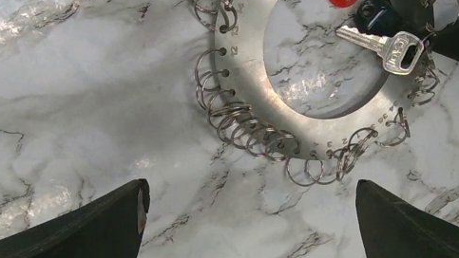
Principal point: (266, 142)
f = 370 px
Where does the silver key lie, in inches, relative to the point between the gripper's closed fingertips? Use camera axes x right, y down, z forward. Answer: (3.3, -3.0, 2.9)
